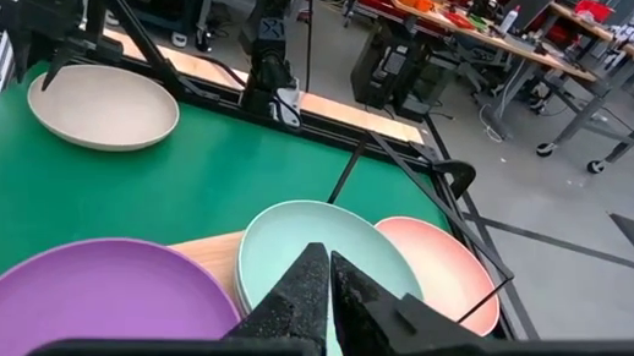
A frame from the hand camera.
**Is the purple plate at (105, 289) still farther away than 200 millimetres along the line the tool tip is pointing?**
Nope

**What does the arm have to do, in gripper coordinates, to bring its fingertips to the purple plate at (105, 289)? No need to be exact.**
Left: 15 centimetres, down: 13 centimetres and forward: 17 centimetres

